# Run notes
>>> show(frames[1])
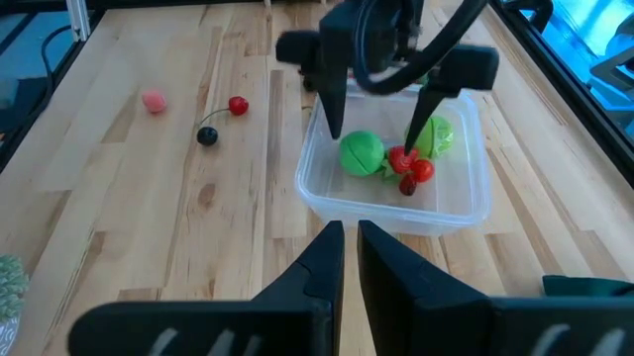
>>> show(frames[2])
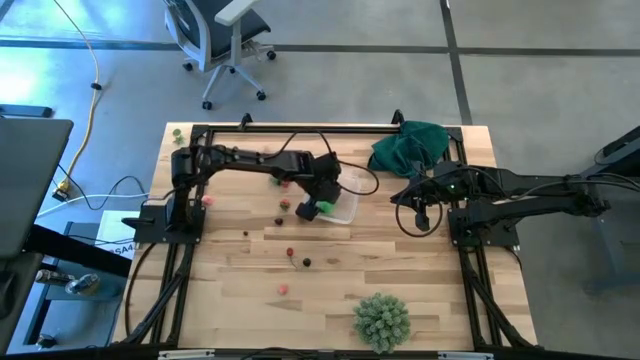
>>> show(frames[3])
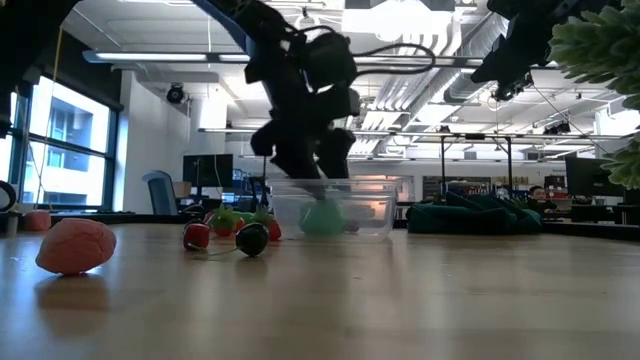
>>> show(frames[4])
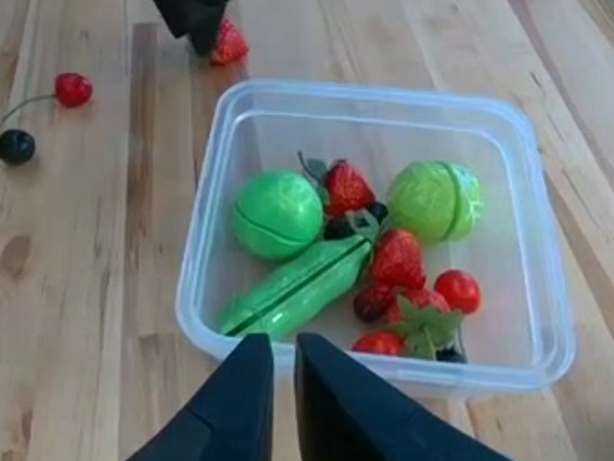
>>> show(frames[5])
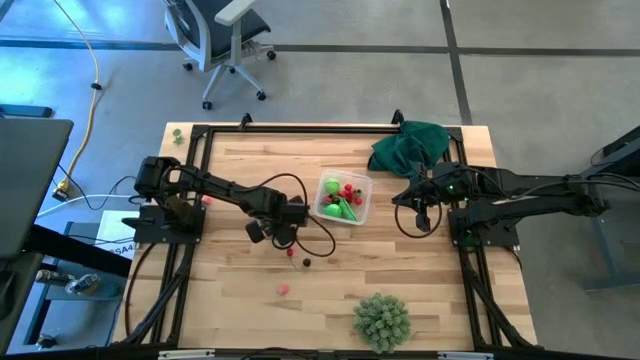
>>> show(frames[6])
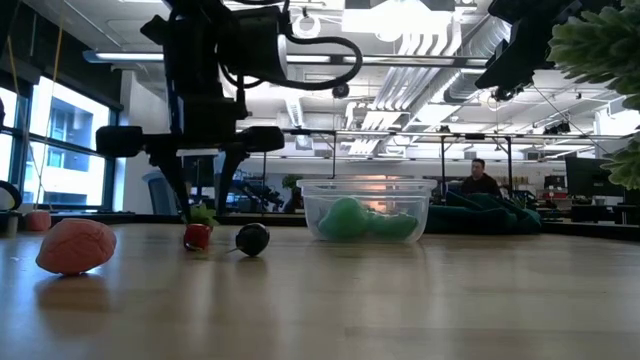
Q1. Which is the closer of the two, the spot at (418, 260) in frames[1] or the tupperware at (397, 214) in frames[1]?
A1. Depth-wise, of the spot at (418, 260) in frames[1] and the tupperware at (397, 214) in frames[1], the nearer is the spot at (418, 260) in frames[1].

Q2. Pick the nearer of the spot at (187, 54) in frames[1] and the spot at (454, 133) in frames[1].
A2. Looking at the spot at (187, 54) in frames[1] and the spot at (454, 133) in frames[1], the camera sits closer to the spot at (454, 133) in frames[1].

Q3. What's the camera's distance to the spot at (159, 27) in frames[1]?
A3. The camera is separated from the spot at (159, 27) in frames[1] by 57.2cm.

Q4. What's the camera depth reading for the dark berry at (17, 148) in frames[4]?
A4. The dark berry at (17, 148) in frames[4] lies at roughly 37.0cm from the camera.

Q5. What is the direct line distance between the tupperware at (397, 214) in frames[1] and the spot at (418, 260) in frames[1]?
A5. A straight line from the tupperware at (397, 214) in frames[1] to the spot at (418, 260) in frames[1] would be 22.3cm long.

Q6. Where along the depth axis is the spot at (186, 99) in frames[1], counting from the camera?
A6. The spot at (186, 99) in frames[1] appears at a camera distance of 45.7cm.

